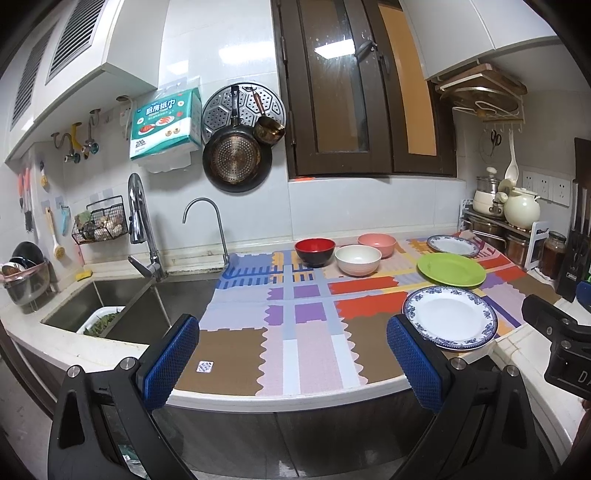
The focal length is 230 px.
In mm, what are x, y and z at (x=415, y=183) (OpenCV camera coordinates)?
(449, -248, 717)

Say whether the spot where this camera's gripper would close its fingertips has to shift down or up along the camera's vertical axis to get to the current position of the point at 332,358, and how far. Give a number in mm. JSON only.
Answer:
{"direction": "down", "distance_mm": 133}

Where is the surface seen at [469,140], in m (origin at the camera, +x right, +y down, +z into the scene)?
(0.732, -0.462, 0.643)

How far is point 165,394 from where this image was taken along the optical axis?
2.57 inches

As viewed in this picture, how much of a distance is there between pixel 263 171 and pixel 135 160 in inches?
16.49

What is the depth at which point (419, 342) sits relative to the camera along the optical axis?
78 millimetres

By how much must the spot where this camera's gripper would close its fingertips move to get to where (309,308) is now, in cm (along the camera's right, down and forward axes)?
(3.6, 8.4, 33.7)

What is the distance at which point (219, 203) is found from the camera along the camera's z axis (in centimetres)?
71.4

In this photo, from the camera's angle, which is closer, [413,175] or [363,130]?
[363,130]

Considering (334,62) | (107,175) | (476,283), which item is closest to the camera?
(476,283)

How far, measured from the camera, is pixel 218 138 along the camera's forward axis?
602mm

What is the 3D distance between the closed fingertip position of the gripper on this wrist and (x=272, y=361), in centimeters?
24.8

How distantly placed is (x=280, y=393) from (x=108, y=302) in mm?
937

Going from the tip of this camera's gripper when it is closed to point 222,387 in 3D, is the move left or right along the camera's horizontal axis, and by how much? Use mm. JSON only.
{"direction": "left", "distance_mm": 104}

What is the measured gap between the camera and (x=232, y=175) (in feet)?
2.112

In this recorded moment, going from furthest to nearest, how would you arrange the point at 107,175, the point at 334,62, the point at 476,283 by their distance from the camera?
the point at 107,175 → the point at 334,62 → the point at 476,283

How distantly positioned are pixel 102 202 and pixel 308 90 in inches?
35.73

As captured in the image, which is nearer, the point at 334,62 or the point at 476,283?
the point at 476,283

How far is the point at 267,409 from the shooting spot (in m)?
0.266

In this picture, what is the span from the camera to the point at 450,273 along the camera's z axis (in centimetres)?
51.3

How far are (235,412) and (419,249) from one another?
72.0 cm

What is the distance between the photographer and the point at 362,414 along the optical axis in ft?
0.930

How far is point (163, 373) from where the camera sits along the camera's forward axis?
0.219 ft

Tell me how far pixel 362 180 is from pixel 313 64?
1.531 ft

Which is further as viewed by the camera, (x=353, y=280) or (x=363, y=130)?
(x=363, y=130)

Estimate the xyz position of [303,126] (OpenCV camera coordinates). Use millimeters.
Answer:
(34, -424, 688)

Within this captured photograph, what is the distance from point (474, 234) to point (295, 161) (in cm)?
72.7
